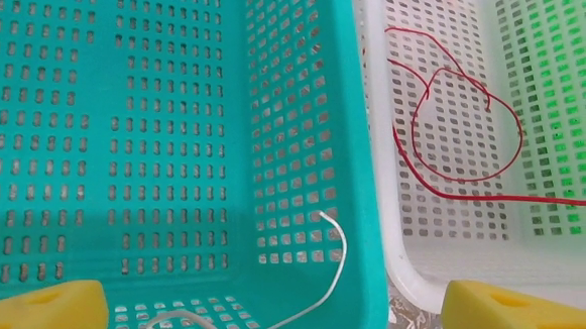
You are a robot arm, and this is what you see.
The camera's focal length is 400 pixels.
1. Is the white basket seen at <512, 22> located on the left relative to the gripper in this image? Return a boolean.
false
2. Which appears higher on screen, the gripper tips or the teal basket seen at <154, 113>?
the teal basket seen at <154, 113>
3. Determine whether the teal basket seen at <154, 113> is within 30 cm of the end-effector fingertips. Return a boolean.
true
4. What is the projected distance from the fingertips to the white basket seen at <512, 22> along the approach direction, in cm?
about 35.1 cm
